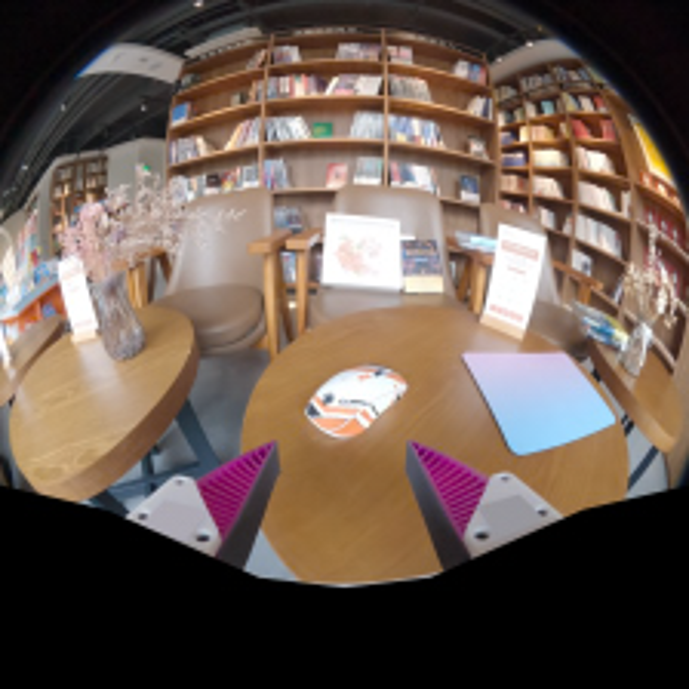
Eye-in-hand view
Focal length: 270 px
Q1. How wide does the hand have to open to take the mouse near <358, 401> in meters? Tell me briefly.
A1. The mouse near <358, 401> has a width of 0.064 metres.

Q2. Based on this photo, what's the distance between the mouse near <358, 401> and the round wooden table near <293, 462> in meters? Answer in a sentence.
A2. The 3D distance between the mouse near <358, 401> and the round wooden table near <293, 462> comes to 0.091 metres.

